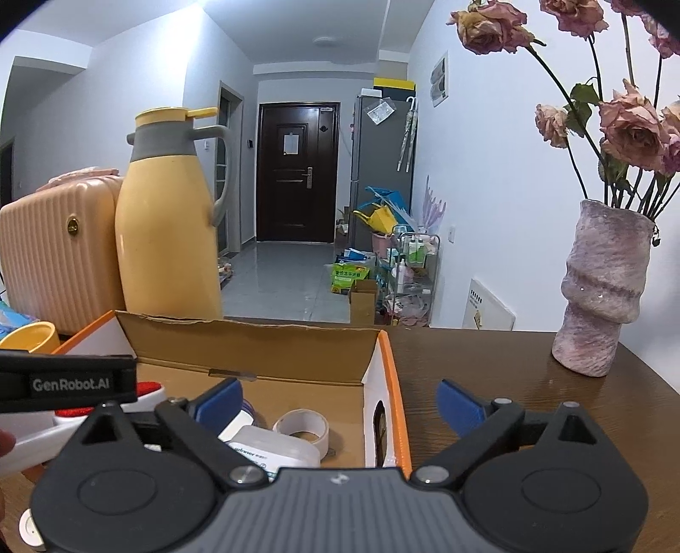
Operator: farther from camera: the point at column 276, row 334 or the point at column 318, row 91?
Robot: point at column 318, row 91
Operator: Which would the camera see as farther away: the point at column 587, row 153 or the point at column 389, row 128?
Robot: point at column 389, row 128
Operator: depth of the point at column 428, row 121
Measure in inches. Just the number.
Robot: 79.6
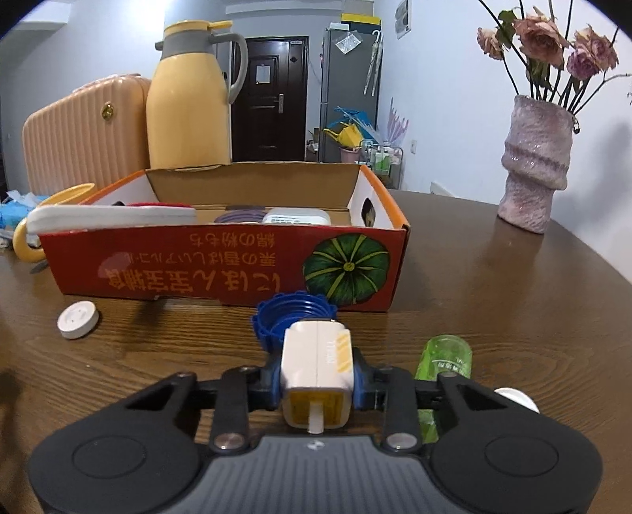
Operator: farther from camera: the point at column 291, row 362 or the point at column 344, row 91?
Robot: point at column 344, row 91
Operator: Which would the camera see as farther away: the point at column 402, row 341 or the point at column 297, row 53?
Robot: point at column 297, row 53
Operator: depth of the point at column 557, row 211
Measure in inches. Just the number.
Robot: 20.7
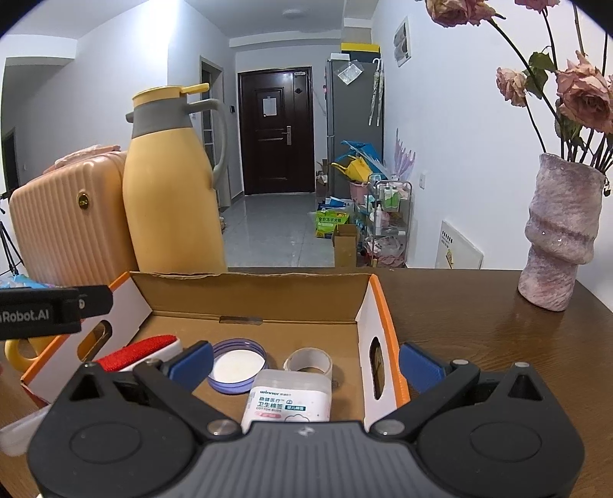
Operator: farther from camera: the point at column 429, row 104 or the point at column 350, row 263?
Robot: point at column 350, row 263
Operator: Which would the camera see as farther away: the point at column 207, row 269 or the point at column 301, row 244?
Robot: point at column 301, row 244
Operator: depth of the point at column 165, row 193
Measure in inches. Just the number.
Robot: 12.5
